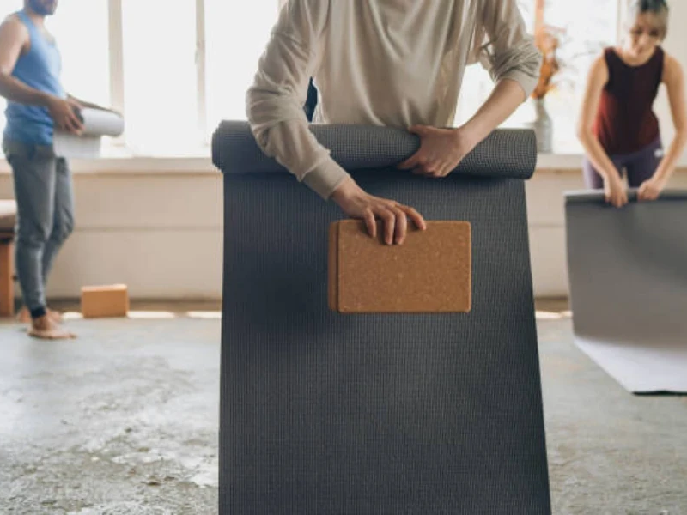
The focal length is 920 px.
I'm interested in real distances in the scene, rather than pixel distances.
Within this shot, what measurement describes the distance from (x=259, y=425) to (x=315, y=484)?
16 cm

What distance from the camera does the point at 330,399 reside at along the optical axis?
1.77m

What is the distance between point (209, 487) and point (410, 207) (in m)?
1.01

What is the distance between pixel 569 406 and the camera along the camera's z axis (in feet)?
10.0

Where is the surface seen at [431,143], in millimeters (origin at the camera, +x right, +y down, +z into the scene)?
(162, -209, 1694)

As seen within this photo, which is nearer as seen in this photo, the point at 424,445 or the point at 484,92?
the point at 424,445

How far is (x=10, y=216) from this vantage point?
498cm

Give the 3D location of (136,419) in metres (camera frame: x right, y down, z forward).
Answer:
(-0.65, 0.51, 2.91)

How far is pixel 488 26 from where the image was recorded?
1.75 m

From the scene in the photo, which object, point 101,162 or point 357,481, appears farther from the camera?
point 101,162

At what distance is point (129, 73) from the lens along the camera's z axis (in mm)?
5703

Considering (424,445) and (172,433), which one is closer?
(424,445)

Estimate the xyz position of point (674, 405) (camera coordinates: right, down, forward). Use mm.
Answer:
(1090, 488, 3033)

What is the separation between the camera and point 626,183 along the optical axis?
422cm

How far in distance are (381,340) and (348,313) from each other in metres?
0.12

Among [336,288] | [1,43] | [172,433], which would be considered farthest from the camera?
[1,43]

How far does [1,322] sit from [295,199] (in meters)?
3.53

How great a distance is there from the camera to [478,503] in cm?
178

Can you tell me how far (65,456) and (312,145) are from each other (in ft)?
4.57

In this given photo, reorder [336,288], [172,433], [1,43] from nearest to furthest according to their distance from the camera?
[336,288] → [172,433] → [1,43]

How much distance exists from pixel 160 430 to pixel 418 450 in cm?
123

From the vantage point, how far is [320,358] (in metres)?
1.77

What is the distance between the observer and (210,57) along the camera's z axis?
575cm
